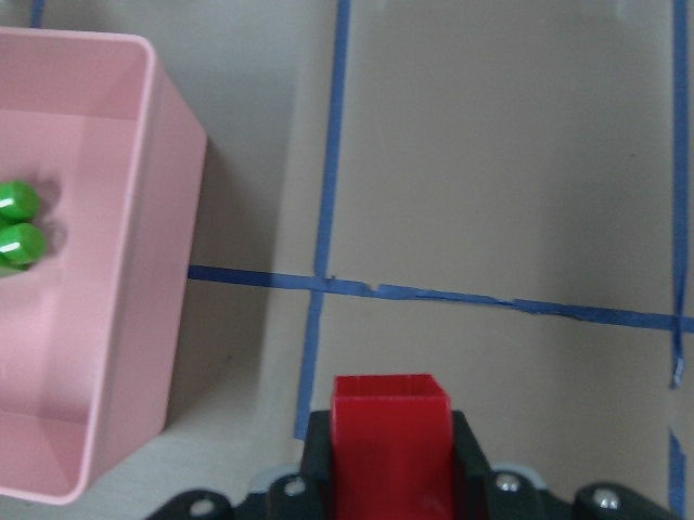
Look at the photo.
how about pixel (54, 100), is it farther than 20 cm from the camera
a) No
b) Yes
Answer:
b
Along the viewing direction, how far away is pixel (534, 137)?
a) 58 cm
b) 35 cm
c) 95 cm
d) 157 cm
Answer:
b
Tell me the distance from the viewpoint to pixel (530, 167).
a) 50 cm
b) 105 cm
c) 73 cm
d) 35 cm
Answer:
d
the depth at pixel (510, 366)?
a) 33 cm
b) 119 cm
c) 63 cm
Answer:
a
the depth at pixel (90, 139)?
a) 21 cm
b) 38 cm
Answer:
b
Straight-line distance, pixel (54, 100) to pixel (490, 119)?
a) 15 cm
b) 31 cm
Answer:
b
In this picture, how far from the camera is pixel (471, 132)?
a) 24 cm
b) 52 cm
c) 35 cm
Answer:
c
